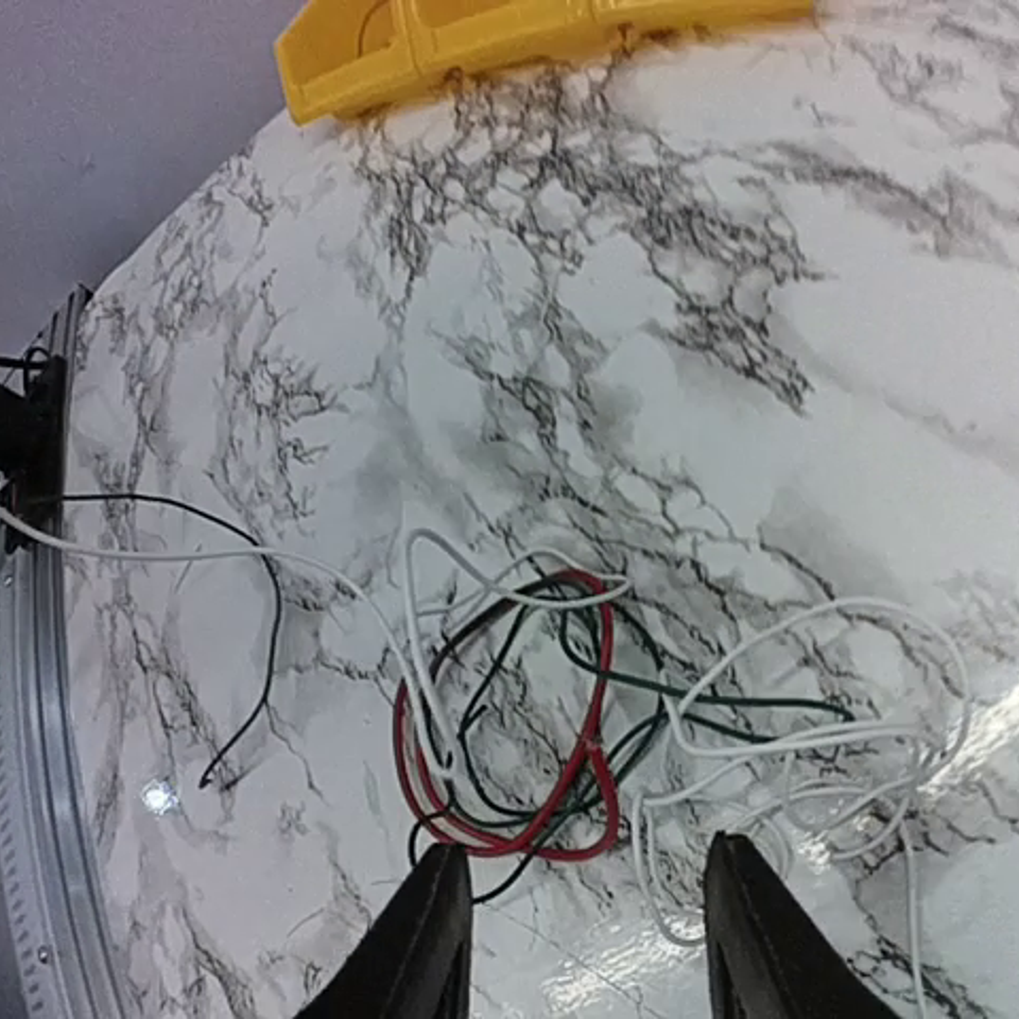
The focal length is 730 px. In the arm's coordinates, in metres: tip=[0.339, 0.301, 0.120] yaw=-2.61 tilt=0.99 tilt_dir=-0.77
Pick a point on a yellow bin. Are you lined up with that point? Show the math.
Yellow bin: at (519, 32)
Going straight down, the gripper lands at: (735, 859)
Gap right in the picture ≈ -0.063 m
Gap up in the picture ≈ 0.402 m
Picture right, in the arm's axes = (cos(yaw), sin(yaw)) = (cos(-2.61), sin(-2.61)) = (-0.862, -0.507)
Picture up, in the arm's axes = (-sin(yaw), cos(yaw)) = (0.507, -0.862)
Move = gap right × picture right + gap up × picture up = -0.063 × (-0.862, -0.507) + 0.402 × (0.507, -0.862) = (0.258, -0.315) m
New position = tip + move = (0.339, 0.301) + (0.258, -0.315) = (0.597, -0.014) m
Distance to move = √(0.258² + (-0.315)²) = 0.407 m
Lined up (within 0.02 m)? 0.407 ≥ 0.02, so no
